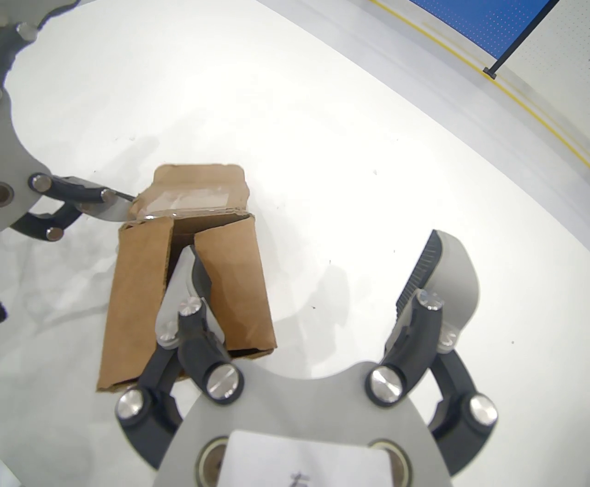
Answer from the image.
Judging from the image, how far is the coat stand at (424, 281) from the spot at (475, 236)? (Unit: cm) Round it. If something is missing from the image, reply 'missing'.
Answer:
missing
Checking: how far is the white table at (322, 138) from my camera right now? (Unit: cm) Round it. If something is missing from the image, reply 'missing'.
Answer:
29cm
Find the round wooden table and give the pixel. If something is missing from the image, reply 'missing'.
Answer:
missing
Compute the depth of the spot at (521, 373) in camera coordinates. (Unit: cm) Round it.
Answer:
23cm
